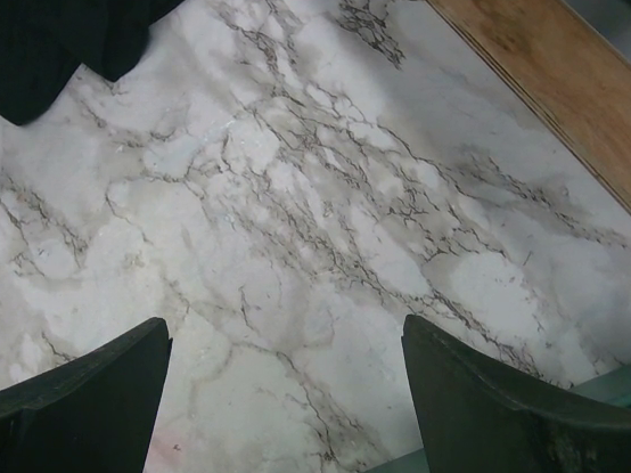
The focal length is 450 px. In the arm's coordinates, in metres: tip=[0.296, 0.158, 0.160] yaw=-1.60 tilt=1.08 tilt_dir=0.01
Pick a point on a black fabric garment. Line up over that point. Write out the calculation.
Black fabric garment: pixel (19, 43)
Spot straight below the gripper: (312, 343)
Error right in the image ~ -0.224 m
Error up in the image ~ 0.234 m
Image right, in the arm's axes = (cos(yaw), sin(yaw)) = (cos(-1.60), sin(-1.60)) = (-0.029, -1.000)
Image up, in the arm's axes = (-sin(yaw), cos(yaw)) = (1.000, -0.029)
Move = error right * image right + error up * image up = -0.224 * (-0.029, -1.000) + 0.234 * (1.000, -0.029) = (0.240, 0.217) m
Goal = tip + move = (0.296, 0.158) + (0.240, 0.217) = (0.536, 0.375) m
Distance to move = sqrt(0.240**2 + 0.217**2) = 0.324 m
Already lined up (within 0.02 m)? 0.324 >= 0.02, so no
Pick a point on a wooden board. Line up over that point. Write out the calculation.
Wooden board: pixel (604, 111)
Spot straight below the gripper: (312, 343)
Error right in the image ~ 0.195 m
Error up in the image ~ 0.144 m
Image right, in the arm's axes = (cos(yaw), sin(yaw)) = (cos(-1.60), sin(-1.60)) = (-0.029, -1.000)
Image up, in the arm's axes = (-sin(yaw), cos(yaw)) = (1.000, -0.029)
Move = error right * image right + error up * image up = 0.195 * (-0.029, -1.000) + 0.144 * (1.000, -0.029) = (0.138, -0.199) m
Goal = tip + move = (0.296, 0.158) + (0.138, -0.199) = (0.434, -0.041) m
Distance to move = sqrt(0.138**2 + (-0.199)**2) = 0.242 m
Already lined up (within 0.02 m)? 0.242 >= 0.02, so no
